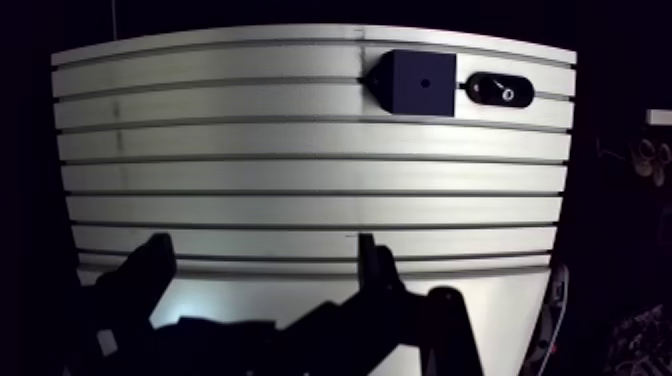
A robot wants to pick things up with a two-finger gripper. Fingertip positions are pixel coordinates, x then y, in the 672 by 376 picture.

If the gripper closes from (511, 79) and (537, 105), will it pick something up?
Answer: No

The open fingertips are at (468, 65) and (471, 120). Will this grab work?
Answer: No

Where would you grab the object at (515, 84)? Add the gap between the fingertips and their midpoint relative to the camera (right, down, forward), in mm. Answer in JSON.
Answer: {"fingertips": [[506, 114], [508, 67]], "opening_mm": 65, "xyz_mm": [235, -144, 460]}

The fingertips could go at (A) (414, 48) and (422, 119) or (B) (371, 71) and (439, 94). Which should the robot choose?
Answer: A

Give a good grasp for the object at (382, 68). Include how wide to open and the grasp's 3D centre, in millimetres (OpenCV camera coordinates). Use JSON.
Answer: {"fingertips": [[410, 120], [412, 46]], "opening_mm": 90, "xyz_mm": [96, -138, 439]}

